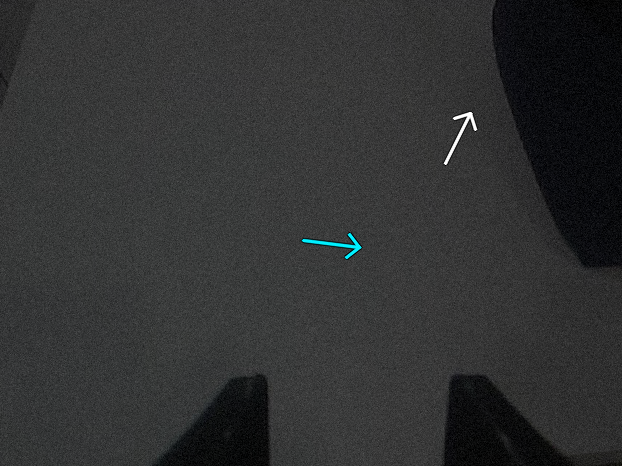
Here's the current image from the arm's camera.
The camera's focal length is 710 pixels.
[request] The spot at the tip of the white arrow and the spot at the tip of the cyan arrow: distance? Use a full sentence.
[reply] A string stretched from the spot at the tip of the white arrow to the spot at the tip of the cyan arrow would measure 122 millimetres.
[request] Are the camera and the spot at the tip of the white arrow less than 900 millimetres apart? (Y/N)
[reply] Y
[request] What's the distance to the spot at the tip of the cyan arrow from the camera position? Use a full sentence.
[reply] The spot at the tip of the cyan arrow has a depth from the camera of 365 millimetres.
